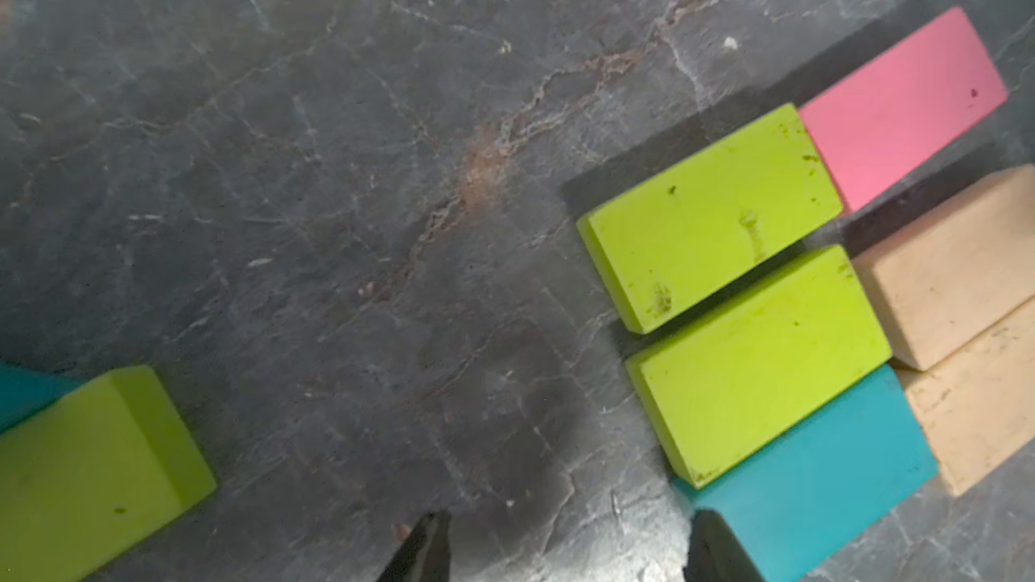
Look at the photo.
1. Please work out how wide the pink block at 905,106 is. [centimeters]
2.8 cm
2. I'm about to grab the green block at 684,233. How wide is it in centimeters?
2.9 cm
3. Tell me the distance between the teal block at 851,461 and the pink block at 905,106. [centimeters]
8.7 cm
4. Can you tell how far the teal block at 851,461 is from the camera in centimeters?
13.1 cm
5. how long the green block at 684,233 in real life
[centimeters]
6.3 cm
